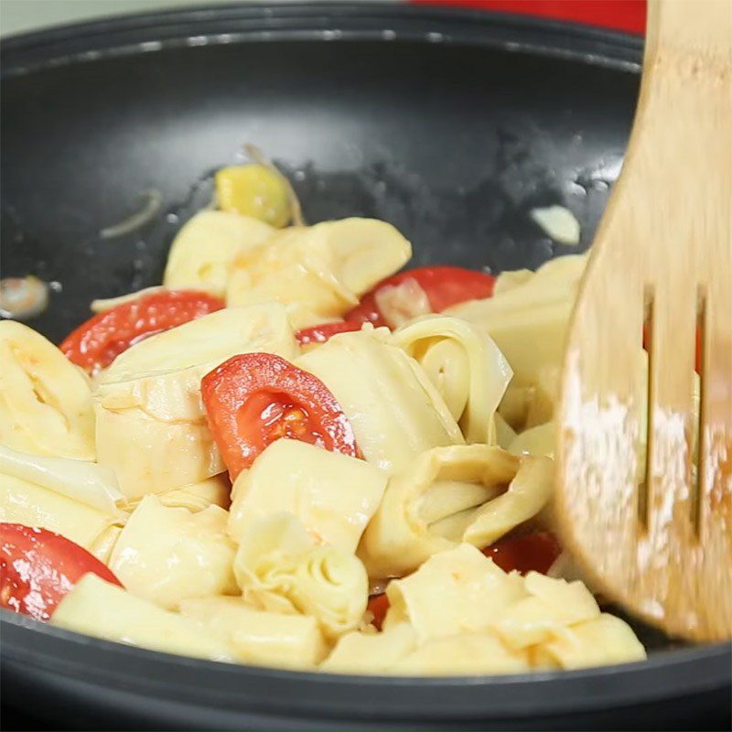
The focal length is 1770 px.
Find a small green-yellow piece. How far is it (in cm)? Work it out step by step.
Position in the image: (254, 193)
Edge pixels: (216, 176), (291, 209)
Apparent size = √((291 − 216)² + (209 − 176)²) = 82 px
Real size ≈ 2.6 cm
Depth = focal length × real size ÷ apparent size = 1770 × 2.6 ÷ 82 = 56.1 cm
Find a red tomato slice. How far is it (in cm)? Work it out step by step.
Position in the image: (134, 325)
Edge pixels: (65, 352), (219, 297)
Apparent size = √((219 − 65)² + (352 − 297)²) = 164 px
Real size ≈ 4.7 cm
Depth = focal length × real size ÷ apparent size = 1770 × 4.7 ÷ 164 = 50.7 cm
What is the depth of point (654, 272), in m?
0.405
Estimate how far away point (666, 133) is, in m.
0.410
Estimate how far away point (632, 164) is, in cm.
40.8
